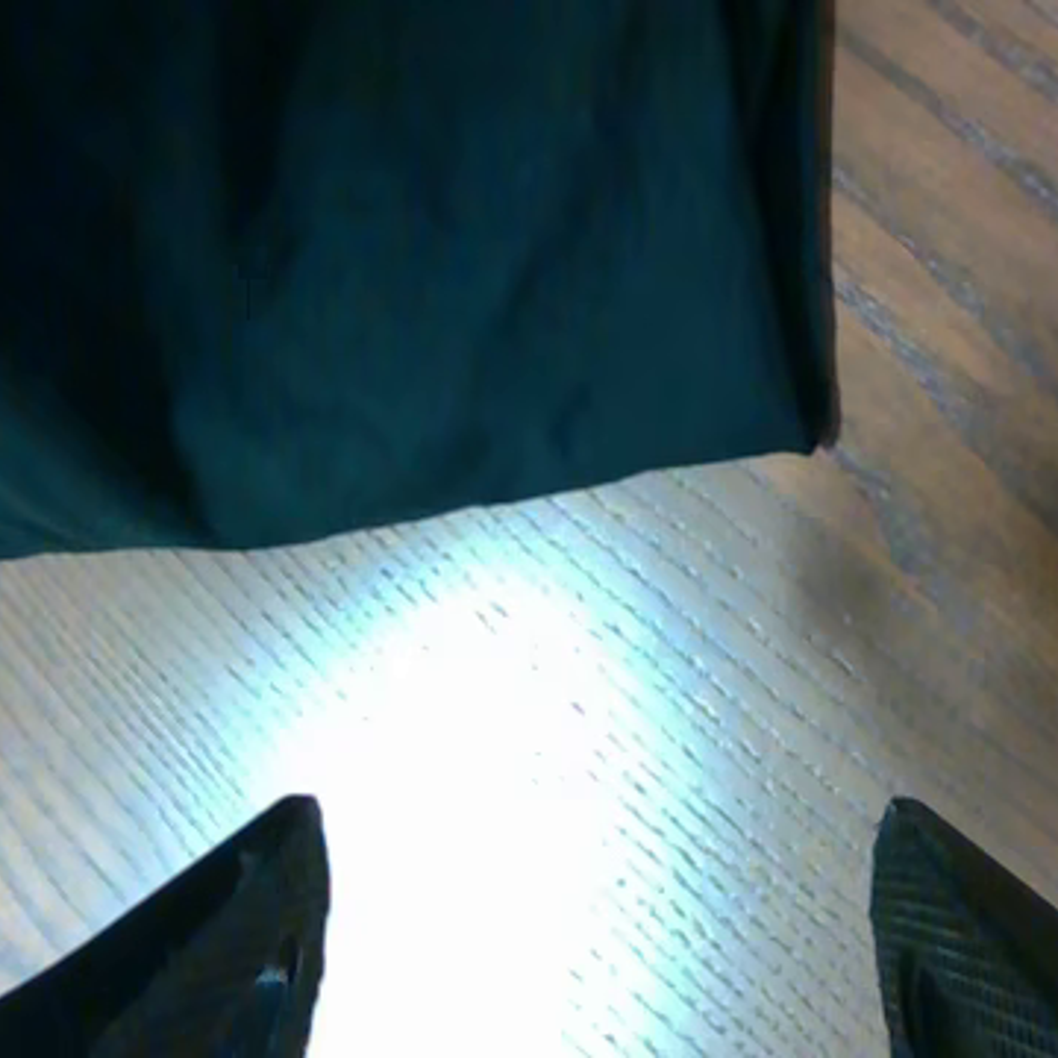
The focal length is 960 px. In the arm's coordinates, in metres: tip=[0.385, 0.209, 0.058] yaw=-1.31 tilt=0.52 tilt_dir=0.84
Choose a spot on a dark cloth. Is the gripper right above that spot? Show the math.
Dark cloth: pixel (245, 274)
Where the gripper would land: (722, 733)
Gap right in the image ≈ -0.091 m
Gap up in the image ≈ 0.082 m
Image right, in the arm's axes = (cos(yaw), sin(yaw)) = (cos(-1.31), sin(-1.31)) = (0.258, -0.966)
Image up, in the arm's axes = (-sin(yaw), cos(yaw)) = (0.966, 0.258)
Move = gap right * image right + gap up * image up = -0.091 * (0.258, -0.966) + 0.082 * (0.966, 0.258) = (0.056, 0.109) m
Target = tip + move = (0.385, 0.209) + (0.056, 0.109) = (0.441, 0.318) m
Length of the move = sqrt(0.056^2 + 0.109^2) = 0.123 m
Lined up (within 0.02 m)? 0.123 >= 0.02, so no
